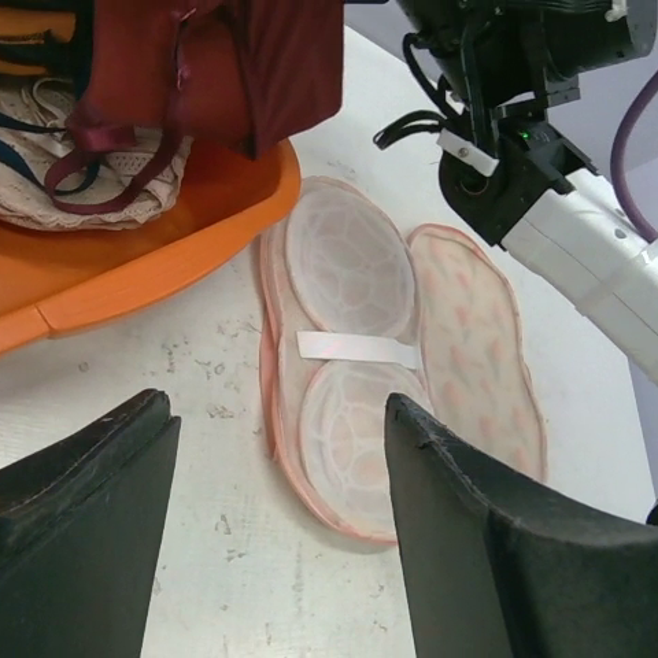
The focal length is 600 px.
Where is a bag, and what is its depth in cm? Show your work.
Location: (213, 69)
Edges: (76, 106), (339, 106)
Apparent size = 339 - 76 = 263 px
Physical size ≈ 14.2 cm
Depth = focal length * physical size / apparent size = 600 * 14.2 / 263 = 32.4 cm
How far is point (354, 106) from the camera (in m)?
0.633
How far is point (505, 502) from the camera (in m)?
0.079
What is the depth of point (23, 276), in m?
0.374
